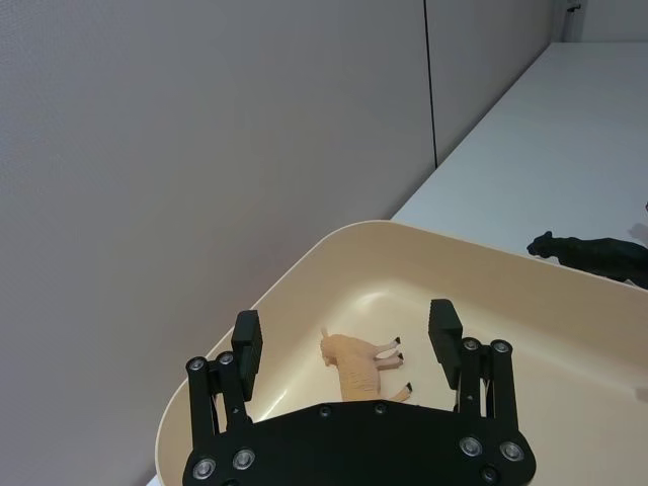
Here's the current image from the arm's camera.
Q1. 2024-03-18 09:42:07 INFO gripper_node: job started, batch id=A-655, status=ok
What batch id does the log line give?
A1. The batch id is A-655.

Q2. Between the surface at (164, 108) and the surface at (241, 120), which is nearer the lens?
A2. The surface at (164, 108)

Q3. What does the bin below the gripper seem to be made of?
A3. Smooth plastic

Q4. I want to know how far the black toy animal at (597, 258) is from the camera.
A4. 31.8 cm

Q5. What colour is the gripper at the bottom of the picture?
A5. The gripper is black.

Q6. What's the as-the-crow-flies distance from the black toy animal at (597, 258) to the surface at (241, 120)?
A6. 29.7 cm

Q7. Tell me the distance from the viewpoint to the surface at (292, 126).
A7. 31.1 cm

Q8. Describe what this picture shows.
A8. A two-fingered gripper is held over a bin with a toy animal lying inside, while another toy animal stands on the flat surface beyond the bin.

